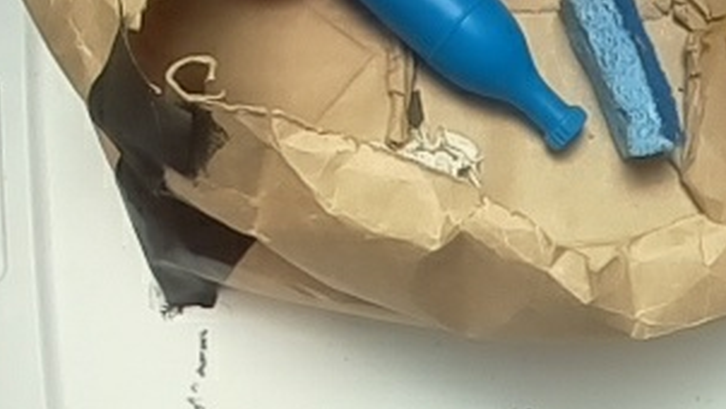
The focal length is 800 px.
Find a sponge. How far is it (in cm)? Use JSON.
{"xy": [621, 68], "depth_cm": 27.3}
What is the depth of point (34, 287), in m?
0.288
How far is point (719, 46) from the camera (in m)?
0.290
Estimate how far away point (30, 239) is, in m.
0.290
